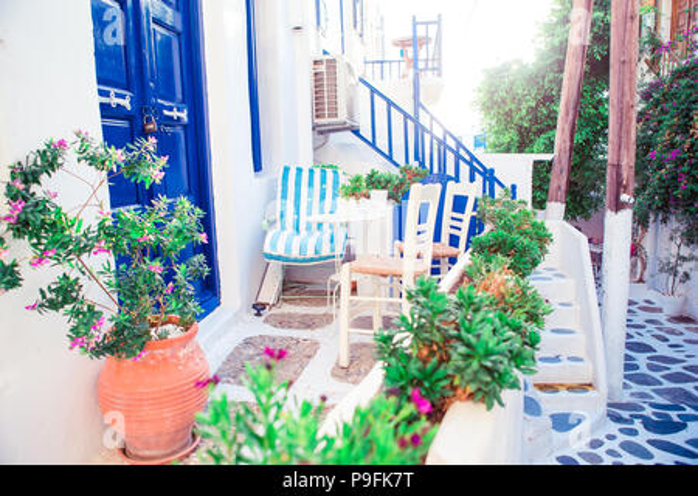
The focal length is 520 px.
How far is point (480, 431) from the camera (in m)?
1.557
